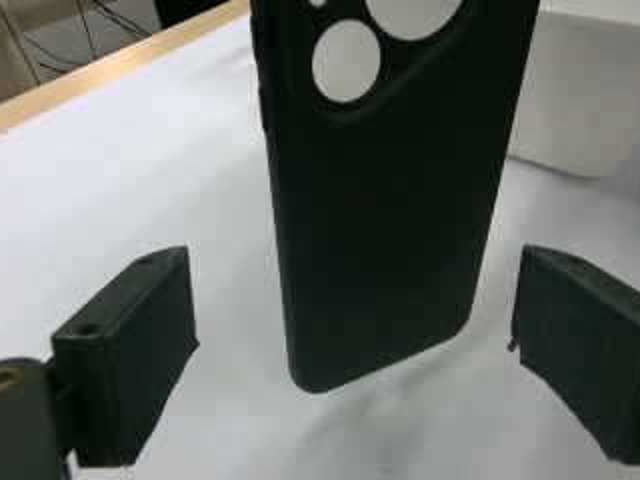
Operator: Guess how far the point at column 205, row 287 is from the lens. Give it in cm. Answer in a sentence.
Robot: The point at column 205, row 287 sits 22.6 cm from the camera.
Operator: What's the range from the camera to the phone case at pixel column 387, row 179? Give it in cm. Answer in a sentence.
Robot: Relative to the camera, the phone case at pixel column 387, row 179 sits at a depth of 12.1 cm.
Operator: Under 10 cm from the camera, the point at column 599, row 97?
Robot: No
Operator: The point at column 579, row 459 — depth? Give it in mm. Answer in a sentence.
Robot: Seen from the camera, the point at column 579, row 459 lies at a depth of 165 mm.
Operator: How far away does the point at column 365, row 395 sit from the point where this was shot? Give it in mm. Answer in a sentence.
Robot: The depth of the point at column 365, row 395 is 185 mm.
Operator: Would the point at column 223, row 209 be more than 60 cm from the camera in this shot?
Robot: No
